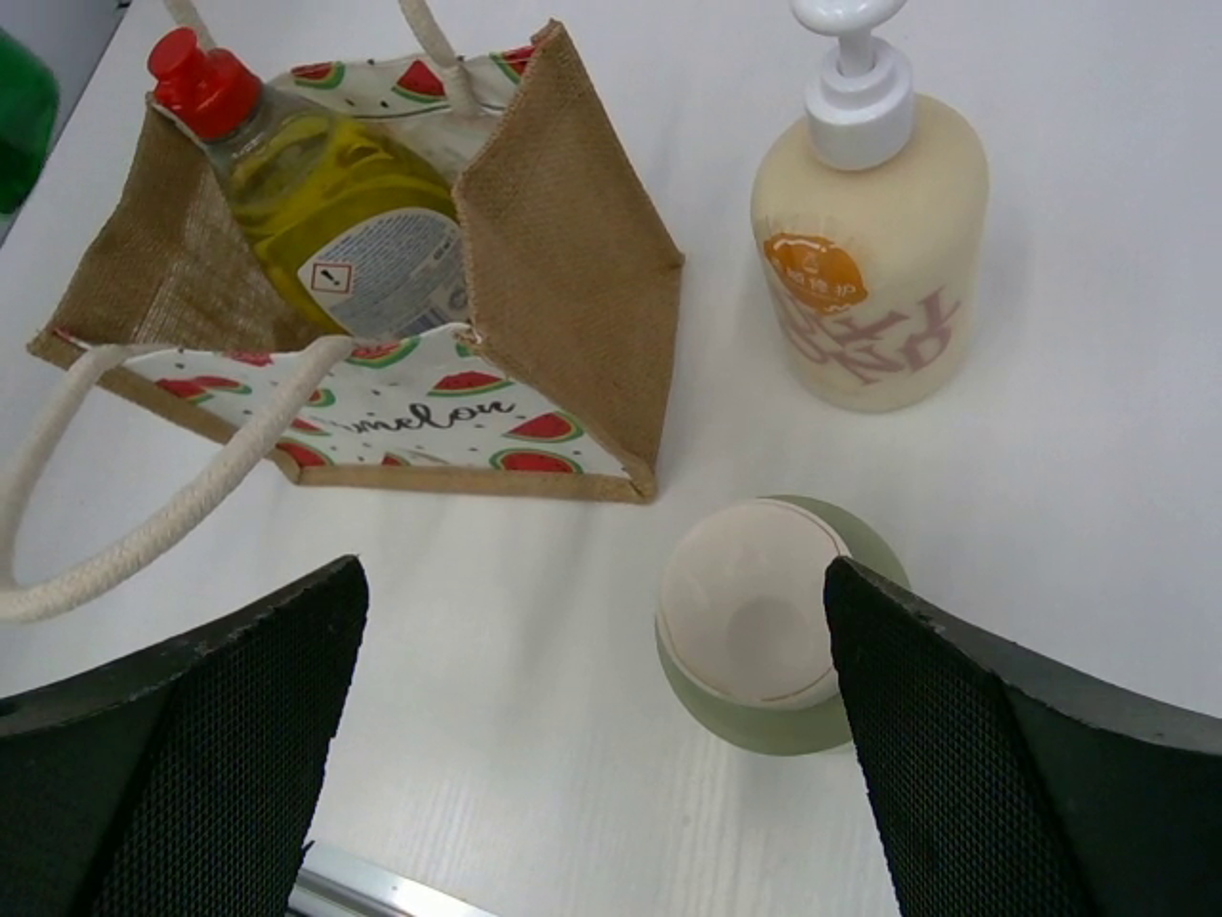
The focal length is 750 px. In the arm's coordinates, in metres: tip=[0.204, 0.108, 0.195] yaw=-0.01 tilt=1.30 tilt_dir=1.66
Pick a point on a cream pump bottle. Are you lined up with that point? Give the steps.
Cream pump bottle: pixel (869, 268)
Spot straight below the gripper: (644, 603)
Gap right in the image ≈ 0.065 m
Gap up in the image ≈ 0.109 m
Image right, in the arm's axes = (cos(yaw), sin(yaw)) = (cos(-0.01), sin(-0.01)) = (1.000, -0.010)
Image up, in the arm's axes = (-sin(yaw), cos(yaw)) = (0.010, 1.000)
Move = gap right × image right + gap up × image up = 0.065 × (1.000, -0.010) + 0.109 × (0.010, 1.000) = (0.066, 0.108) m
Target = tip + move = (0.204, 0.108) + (0.066, 0.108) = (0.270, 0.216) m
Distance to move = √(0.066² + 0.108²) = 0.127 m
Lined up (within 0.02 m)? 0.127 ≥ 0.02, so no
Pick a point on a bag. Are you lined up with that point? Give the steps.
Bag: pixel (575, 251)
Spot straight below the gripper: (644, 603)
Gap right in the image ≈ -0.045 m
Gap up in the image ≈ 0.162 m
Image right, in the arm's axes = (cos(yaw), sin(yaw)) = (cos(-0.01), sin(-0.01)) = (1.000, -0.010)
Image up, in the arm's axes = (-sin(yaw), cos(yaw)) = (0.010, 1.000)
Move = gap right × image right + gap up × image up = -0.045 × (1.000, -0.010) + 0.162 × (0.010, 1.000) = (-0.043, 0.162) m
Target = tip + move = (0.204, 0.108) + (-0.043, 0.162) = (0.161, 0.270) m
Distance to move = √((-0.043)² + 0.162²) = 0.168 m
Lined up (within 0.02 m)? 0.168 ≥ 0.02, so no
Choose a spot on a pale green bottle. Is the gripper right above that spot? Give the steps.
Pale green bottle: pixel (764, 619)
Spot straight below the gripper: (644, 603)
Gap right in the image ≈ 0.028 m
Gap up in the image ≈ -0.006 m
Image right, in the arm's axes = (cos(yaw), sin(yaw)) = (cos(-0.01), sin(-0.01)) = (1.000, -0.010)
Image up, in the arm's axes = (-sin(yaw), cos(yaw)) = (0.010, 1.000)
Move = gap right × image right + gap up × image up = 0.028 × (1.000, -0.010) + (-0.006) × (0.010, 1.000) = (0.028, -0.006) m
Target = tip + move = (0.204, 0.108) + (0.028, -0.006) = (0.232, 0.102) m
Distance to move = √(0.028² + (-0.006)²) = 0.029 m
Lined up (within 0.02 m)? 0.029 ≥ 0.02, so no
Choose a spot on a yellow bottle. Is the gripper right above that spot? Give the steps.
Yellow bottle: pixel (354, 191)
Spot straight below the gripper: (644, 603)
Gap right in the image ≈ -0.123 m
Gap up in the image ≈ 0.180 m
Image right, in the arm's axes = (cos(yaw), sin(yaw)) = (cos(-0.01), sin(-0.01)) = (1.000, -0.010)
Image up, in the arm's axes = (-sin(yaw), cos(yaw)) = (0.010, 1.000)
Move = gap right × image right + gap up × image up = -0.123 × (1.000, -0.010) + 0.180 × (0.010, 1.000) = (-0.121, 0.181) m
Target = tip + move = (0.204, 0.108) + (-0.121, 0.181) = (0.083, 0.289) m
Distance to move = √((-0.121)² + 0.181²) = 0.218 m
Lined up (within 0.02 m)? 0.218 ≥ 0.02, so no
